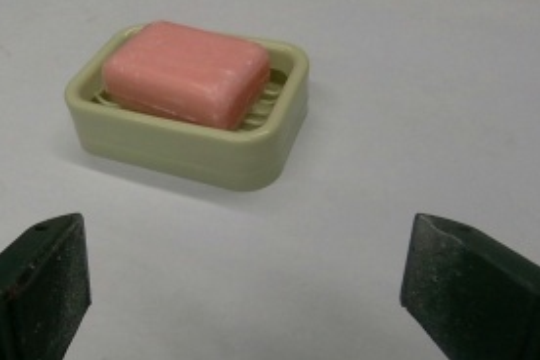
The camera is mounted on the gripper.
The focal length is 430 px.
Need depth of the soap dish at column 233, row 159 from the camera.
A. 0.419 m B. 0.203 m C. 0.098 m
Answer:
B
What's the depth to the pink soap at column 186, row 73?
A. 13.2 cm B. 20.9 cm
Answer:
B
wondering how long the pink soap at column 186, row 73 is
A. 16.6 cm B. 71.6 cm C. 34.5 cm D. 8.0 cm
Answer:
D
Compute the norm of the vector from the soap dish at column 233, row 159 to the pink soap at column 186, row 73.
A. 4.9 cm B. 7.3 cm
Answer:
A
